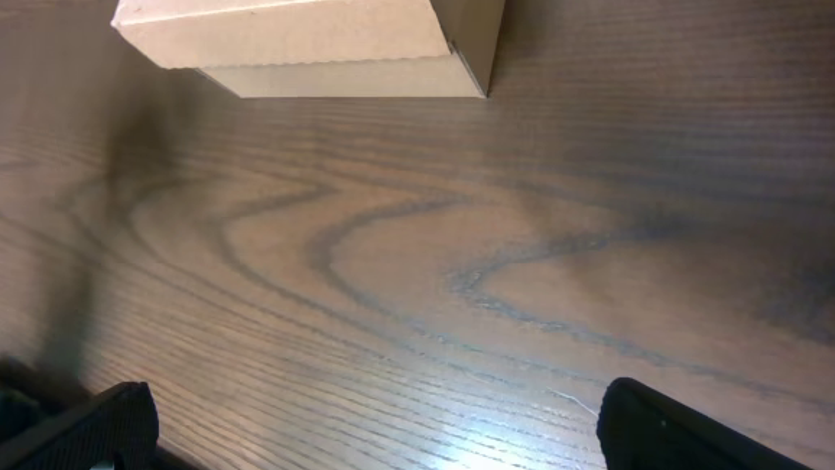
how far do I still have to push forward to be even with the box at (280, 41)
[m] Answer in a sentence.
Counting only the direction the gripper points, the box at (280, 41) is ahead of the jaw tips by 0.183 m.
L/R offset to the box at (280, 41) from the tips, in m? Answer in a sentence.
The side offset from the fingertips to the box at (280, 41) works out to 0.048 m to the left.
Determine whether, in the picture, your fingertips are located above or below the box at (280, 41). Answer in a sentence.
In the picture, the fingertips are below the box at (280, 41).
